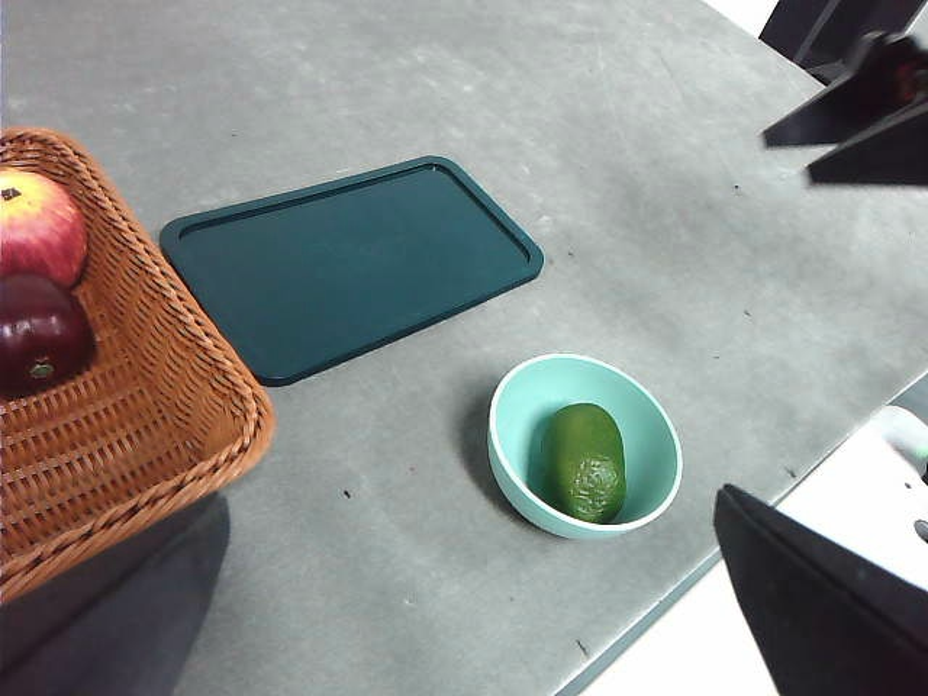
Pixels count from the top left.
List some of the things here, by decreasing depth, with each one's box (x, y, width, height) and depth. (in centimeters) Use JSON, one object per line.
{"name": "dark green tray", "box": [161, 157, 381, 229], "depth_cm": 47.4}
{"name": "mint green bowl", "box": [489, 354, 193, 185], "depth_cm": 43.0}
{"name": "green avocado", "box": [541, 403, 85, 120], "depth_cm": 39.0}
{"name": "brown wicker basket", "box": [0, 129, 274, 473], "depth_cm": 38.2}
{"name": "red apple", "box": [0, 168, 87, 119], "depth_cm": 37.2}
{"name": "red apple", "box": [0, 274, 94, 122], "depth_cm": 34.6}

